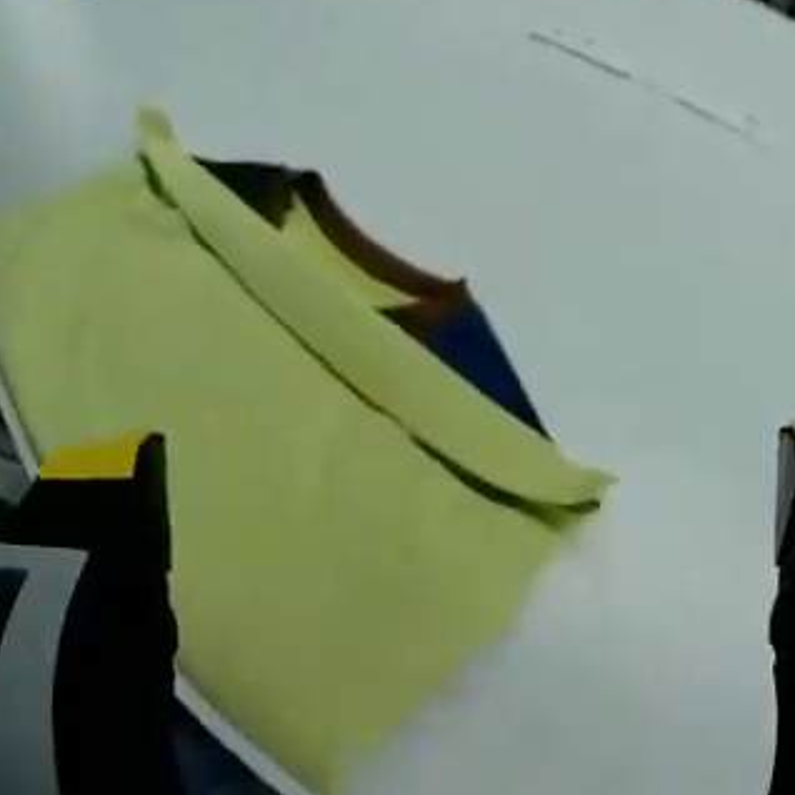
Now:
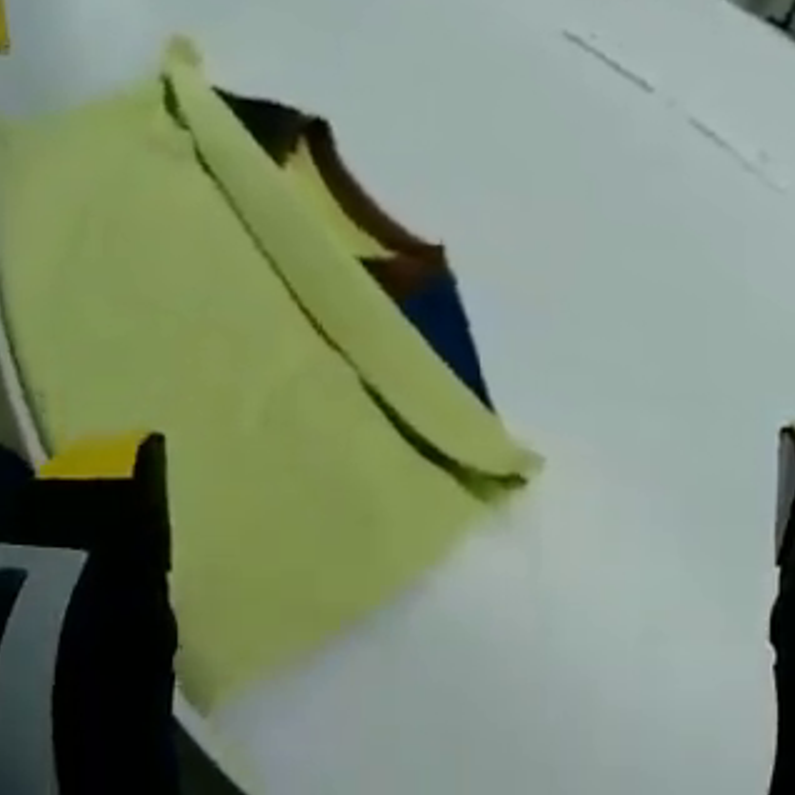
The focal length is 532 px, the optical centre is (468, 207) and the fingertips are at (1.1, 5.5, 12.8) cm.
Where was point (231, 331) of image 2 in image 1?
[263, 408]
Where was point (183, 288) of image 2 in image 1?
[203, 373]
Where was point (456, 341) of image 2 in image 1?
[498, 375]
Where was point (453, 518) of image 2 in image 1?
[530, 555]
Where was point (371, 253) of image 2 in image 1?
[391, 302]
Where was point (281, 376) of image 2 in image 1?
[320, 440]
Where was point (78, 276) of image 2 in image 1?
[91, 376]
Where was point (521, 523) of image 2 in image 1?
[600, 546]
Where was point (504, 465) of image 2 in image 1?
[573, 493]
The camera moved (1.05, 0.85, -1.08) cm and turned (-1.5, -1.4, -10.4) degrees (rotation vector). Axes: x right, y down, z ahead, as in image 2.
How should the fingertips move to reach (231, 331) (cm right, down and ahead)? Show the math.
In image 1: (263, 408)
Lens distortion: too large to triangulate
Depth ≈ 22.4 cm
Right of the camera ≈ -11.0 cm
Down from the camera ≈ 5.7 cm
From the fingertips = (right, down, depth) - fingertips = (-11.0, 5.7, 22.4) - (1.1, 5.5, 12.8) = (-12.1, 0.2, 9.6) cm
Between the fingers? no
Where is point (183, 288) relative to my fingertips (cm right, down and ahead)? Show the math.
In image 1: (203, 373)
Lens distortion: too large to triangulate
Depth ≈ 23.2 cm
Right of the camera ≈ -14.0 cm
Down from the camera ≈ 4.0 cm
From the fingertips = (right, down, depth) - fingertips = (-14.0, 4.0, 23.2) - (1.1, 5.5, 12.8) = (-15.1, -1.5, 10.4) cm
Between the fingers? no
